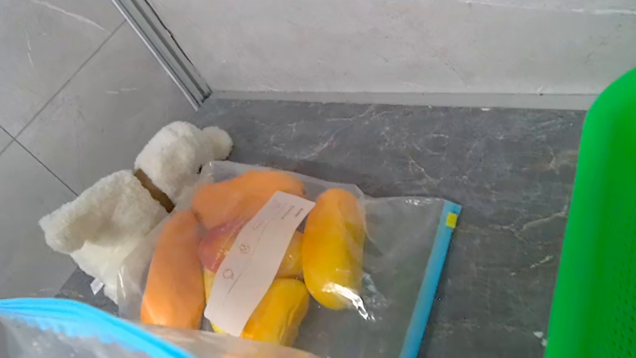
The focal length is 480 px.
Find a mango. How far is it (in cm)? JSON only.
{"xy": [336, 227], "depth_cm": 43.8}
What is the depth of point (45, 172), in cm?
77.0
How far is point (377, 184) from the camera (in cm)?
51.7
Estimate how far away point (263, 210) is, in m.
0.47
